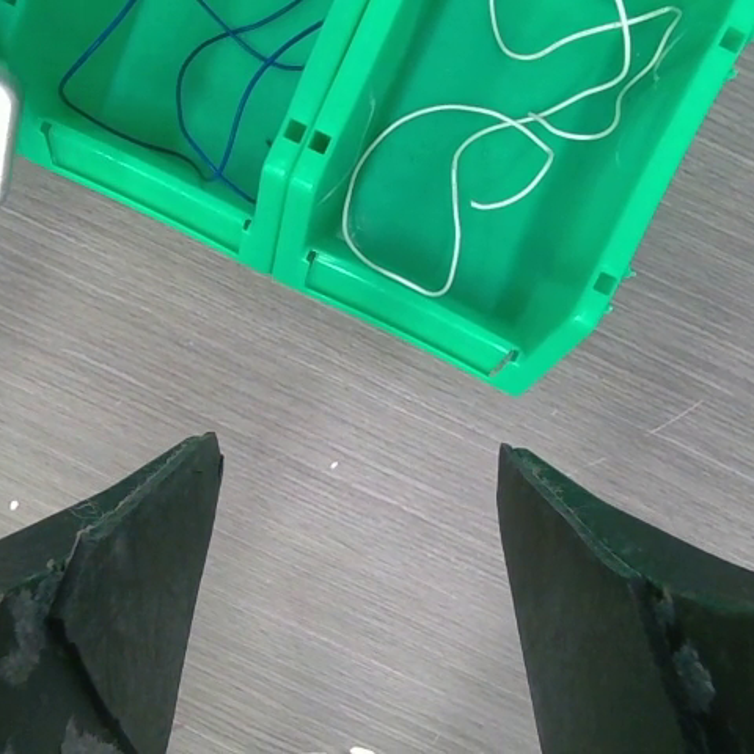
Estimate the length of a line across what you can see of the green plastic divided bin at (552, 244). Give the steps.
Real size: about 11.9 cm
Edge pixels: (347, 54), (657, 206)
Size in pixels = sqrt((657 - 347)^2 + (206 - 54)^2) = 345 px
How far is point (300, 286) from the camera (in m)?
0.290
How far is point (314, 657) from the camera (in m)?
0.363
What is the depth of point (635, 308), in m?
0.319
